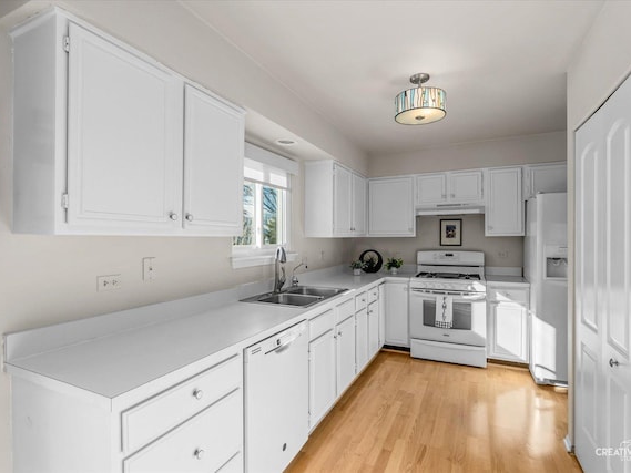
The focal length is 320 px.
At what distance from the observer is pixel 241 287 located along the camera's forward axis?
246 cm

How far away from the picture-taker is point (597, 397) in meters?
1.64

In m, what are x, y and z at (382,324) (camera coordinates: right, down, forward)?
(0.79, 1.04, 3.81)

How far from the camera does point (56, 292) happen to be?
55.4 inches

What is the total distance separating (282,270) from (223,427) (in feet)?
5.42

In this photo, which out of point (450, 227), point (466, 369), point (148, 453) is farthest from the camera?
point (450, 227)

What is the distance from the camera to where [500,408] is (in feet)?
8.59

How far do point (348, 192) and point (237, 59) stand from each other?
6.83ft

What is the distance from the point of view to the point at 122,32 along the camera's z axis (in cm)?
135

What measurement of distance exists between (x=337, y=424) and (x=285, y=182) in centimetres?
216

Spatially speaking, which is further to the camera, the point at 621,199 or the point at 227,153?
the point at 227,153

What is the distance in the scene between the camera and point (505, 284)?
3420mm

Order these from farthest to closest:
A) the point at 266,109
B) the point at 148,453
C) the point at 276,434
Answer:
1. the point at 266,109
2. the point at 276,434
3. the point at 148,453

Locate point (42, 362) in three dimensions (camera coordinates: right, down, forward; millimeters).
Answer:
(-1024, 476, 1245)

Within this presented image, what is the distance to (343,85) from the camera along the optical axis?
252cm

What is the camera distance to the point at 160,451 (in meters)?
1.12

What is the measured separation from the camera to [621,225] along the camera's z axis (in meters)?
1.35

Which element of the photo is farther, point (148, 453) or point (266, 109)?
point (266, 109)

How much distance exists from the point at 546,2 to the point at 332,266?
308 cm

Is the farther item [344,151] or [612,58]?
[344,151]

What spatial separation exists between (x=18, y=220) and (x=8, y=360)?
526 millimetres

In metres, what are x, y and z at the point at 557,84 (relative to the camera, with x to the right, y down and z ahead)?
(1.89, -1.18, 2.46)

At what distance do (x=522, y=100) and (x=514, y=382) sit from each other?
8.65 ft
